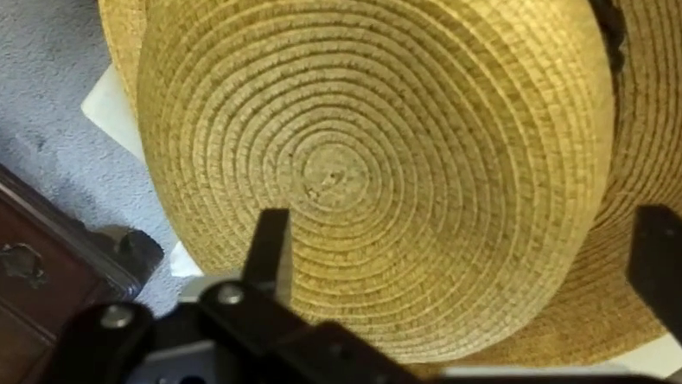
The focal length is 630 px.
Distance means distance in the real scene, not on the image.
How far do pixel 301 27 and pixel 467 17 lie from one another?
0.142ft

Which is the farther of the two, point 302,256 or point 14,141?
point 14,141

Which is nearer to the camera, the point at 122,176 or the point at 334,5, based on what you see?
the point at 334,5

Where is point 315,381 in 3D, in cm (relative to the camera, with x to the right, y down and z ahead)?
(-0.3, 2.6, 8.8)

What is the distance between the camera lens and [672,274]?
14.1cm

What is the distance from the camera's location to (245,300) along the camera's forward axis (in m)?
0.115

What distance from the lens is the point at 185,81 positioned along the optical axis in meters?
0.188

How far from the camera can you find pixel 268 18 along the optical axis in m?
0.167

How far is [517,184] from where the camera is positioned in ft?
0.562

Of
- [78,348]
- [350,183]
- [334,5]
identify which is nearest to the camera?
[78,348]

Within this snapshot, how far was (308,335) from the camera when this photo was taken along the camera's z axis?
98 millimetres

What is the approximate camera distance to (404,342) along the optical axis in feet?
0.694

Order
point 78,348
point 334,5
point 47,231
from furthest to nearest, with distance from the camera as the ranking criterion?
point 47,231
point 334,5
point 78,348

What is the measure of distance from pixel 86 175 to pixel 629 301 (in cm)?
102.2

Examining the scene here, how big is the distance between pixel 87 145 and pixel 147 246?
8.35 inches

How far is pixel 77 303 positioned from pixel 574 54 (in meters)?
0.984

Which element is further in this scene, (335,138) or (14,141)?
(14,141)

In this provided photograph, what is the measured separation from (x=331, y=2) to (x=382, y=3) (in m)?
0.013

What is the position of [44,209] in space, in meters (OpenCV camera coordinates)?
(-0.490, 0.028, 1.057)

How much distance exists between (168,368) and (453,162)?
94 mm

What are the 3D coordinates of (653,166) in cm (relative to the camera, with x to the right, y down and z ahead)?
(13.3, -1.1, 27.0)

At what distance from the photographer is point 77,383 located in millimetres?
94

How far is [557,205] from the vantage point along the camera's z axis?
175mm
